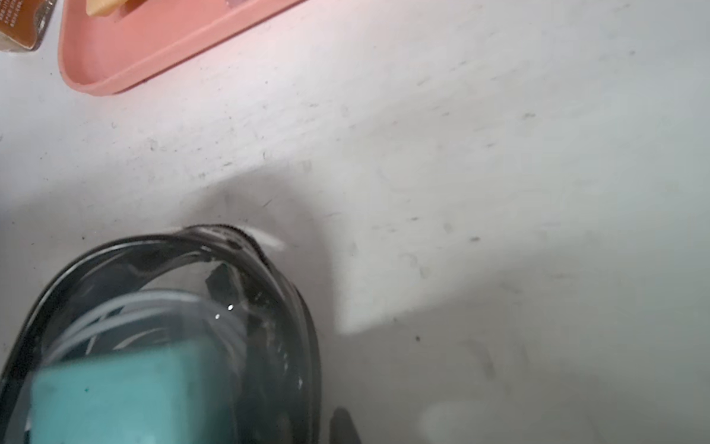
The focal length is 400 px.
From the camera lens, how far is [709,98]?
9.3cm

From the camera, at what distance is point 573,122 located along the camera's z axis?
101 millimetres

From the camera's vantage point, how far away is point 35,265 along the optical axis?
0.171 meters

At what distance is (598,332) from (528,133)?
45 mm

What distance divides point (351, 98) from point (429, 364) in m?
0.075

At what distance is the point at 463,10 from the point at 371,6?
30 mm

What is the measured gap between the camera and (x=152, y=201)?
0.149m

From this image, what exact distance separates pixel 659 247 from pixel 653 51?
42 mm

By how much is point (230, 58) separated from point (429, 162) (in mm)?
90

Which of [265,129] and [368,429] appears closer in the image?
[368,429]

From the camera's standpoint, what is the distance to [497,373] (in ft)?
0.321

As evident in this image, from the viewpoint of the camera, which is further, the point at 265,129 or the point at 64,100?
the point at 64,100

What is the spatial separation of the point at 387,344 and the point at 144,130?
129 mm

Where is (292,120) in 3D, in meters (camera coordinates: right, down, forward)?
(-0.021, -0.032, 0.131)

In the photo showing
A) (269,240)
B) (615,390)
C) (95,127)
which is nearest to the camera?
(615,390)

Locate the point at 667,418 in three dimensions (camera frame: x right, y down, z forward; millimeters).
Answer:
(59, 35, 86)

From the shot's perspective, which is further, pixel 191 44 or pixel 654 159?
pixel 191 44

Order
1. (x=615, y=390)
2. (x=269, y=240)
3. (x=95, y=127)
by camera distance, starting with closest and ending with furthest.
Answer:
(x=615, y=390) < (x=269, y=240) < (x=95, y=127)

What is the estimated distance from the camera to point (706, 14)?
0.096 metres

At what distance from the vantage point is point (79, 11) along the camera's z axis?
183 millimetres

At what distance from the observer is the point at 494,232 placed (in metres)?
0.103

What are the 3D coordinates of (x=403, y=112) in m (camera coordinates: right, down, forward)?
(0.013, -0.030, 0.117)

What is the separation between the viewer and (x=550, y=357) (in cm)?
9.5
